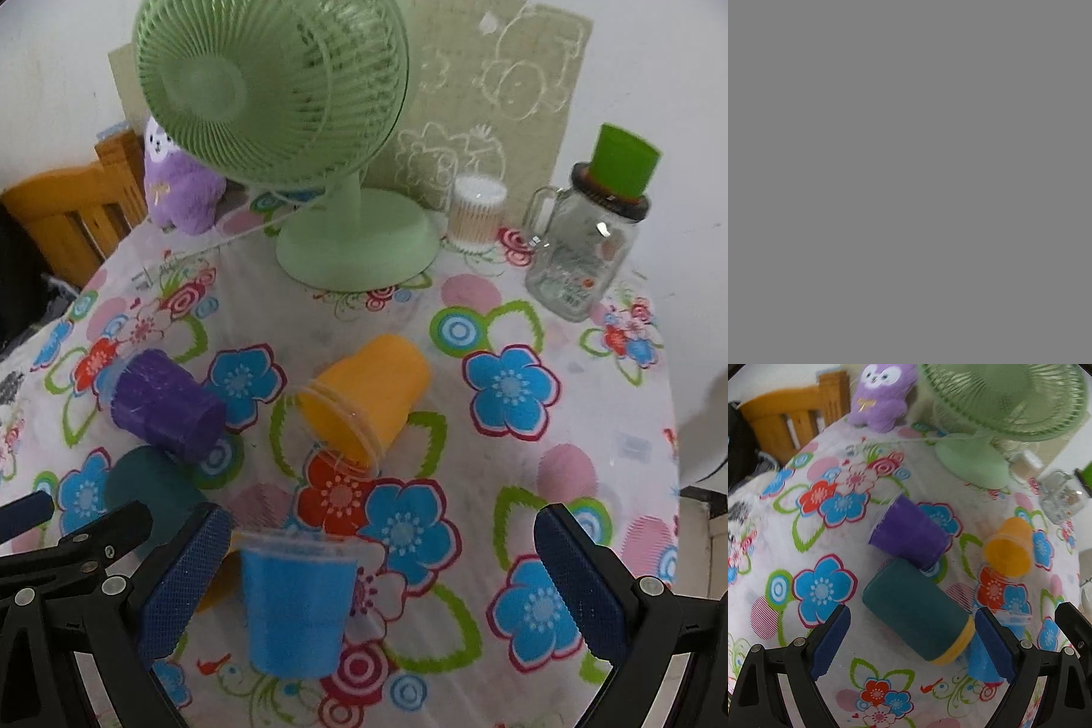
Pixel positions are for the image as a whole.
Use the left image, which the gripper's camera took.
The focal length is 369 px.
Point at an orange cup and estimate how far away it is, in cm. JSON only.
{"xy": [367, 394], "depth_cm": 21.3}
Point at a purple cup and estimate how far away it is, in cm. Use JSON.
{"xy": [164, 406], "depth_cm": 22.1}
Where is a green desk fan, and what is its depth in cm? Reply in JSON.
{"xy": [325, 173], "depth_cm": 22.0}
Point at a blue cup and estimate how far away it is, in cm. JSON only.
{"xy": [296, 603], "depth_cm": 16.2}
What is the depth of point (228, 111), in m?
0.156
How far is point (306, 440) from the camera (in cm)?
26.8
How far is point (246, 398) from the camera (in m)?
0.285
